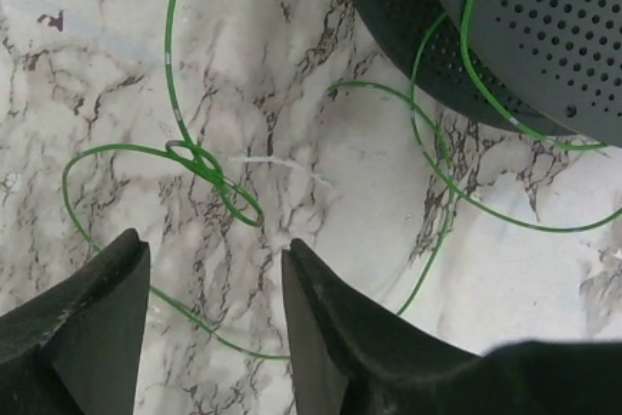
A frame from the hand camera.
how much left or right till im lined up with the black perforated spool at pixel (x=396, y=2)
(Unit: millimeters) Return JSON. Positive means left.
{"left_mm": -68}
The black perforated spool at pixel (x=396, y=2): how far in front of the fingers, along the direction the hand points? (Unit: millimeters) Return JSON.
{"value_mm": 107}
